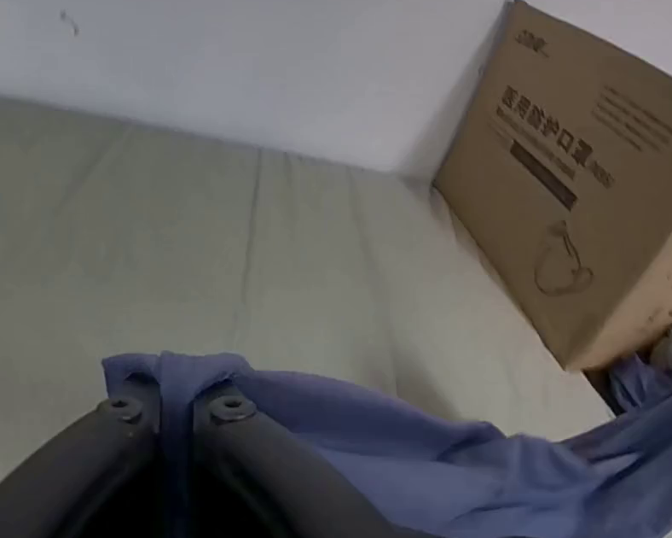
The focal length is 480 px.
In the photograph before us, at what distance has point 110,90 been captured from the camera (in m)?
0.837

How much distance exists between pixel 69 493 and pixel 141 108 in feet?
3.169

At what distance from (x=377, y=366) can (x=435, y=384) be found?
9.1 cm

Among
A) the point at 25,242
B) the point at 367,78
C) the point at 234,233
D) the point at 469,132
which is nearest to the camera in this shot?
the point at 25,242

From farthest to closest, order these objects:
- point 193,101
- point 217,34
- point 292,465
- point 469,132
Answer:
point 469,132 → point 193,101 → point 217,34 → point 292,465

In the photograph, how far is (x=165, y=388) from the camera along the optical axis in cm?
10.2

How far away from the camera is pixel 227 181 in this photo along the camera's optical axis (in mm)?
836

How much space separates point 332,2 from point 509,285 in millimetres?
667

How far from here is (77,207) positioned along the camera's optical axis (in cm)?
60.9

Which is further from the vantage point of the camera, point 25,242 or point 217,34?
point 217,34

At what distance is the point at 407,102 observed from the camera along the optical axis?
1.084 metres

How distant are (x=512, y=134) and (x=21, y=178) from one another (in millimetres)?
961

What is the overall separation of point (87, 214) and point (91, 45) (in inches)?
15.91

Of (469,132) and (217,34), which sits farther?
(469,132)

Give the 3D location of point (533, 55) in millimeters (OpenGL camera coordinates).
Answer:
(453, 420, -946)

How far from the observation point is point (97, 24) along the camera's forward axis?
74.1 centimetres

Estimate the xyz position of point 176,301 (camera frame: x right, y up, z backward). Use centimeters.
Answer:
(-19.2, -4.3, -57.1)

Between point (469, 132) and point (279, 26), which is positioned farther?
point (469, 132)

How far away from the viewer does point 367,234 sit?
891 millimetres

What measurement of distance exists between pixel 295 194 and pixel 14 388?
0.618 meters

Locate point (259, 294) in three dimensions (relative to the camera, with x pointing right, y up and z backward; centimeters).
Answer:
(-10.1, -3.4, -64.8)

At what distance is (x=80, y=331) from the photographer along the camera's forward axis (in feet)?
1.546

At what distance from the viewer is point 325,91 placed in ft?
3.270
